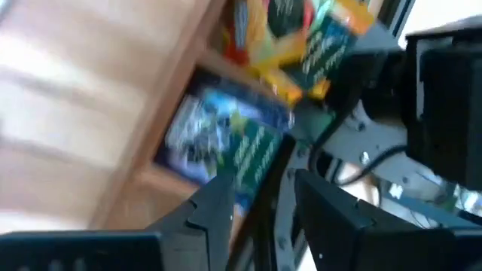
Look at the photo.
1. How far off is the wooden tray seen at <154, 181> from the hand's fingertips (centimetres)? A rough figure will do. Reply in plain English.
The separation between the fingertips and the wooden tray seen at <154, 181> measures 7 centimeters.
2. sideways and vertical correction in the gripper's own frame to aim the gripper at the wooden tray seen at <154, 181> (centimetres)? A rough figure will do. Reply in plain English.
Aligning the claw with the wooden tray seen at <154, 181> in the gripper's frame takes 6 centimeters to the left and 2 centimeters down.
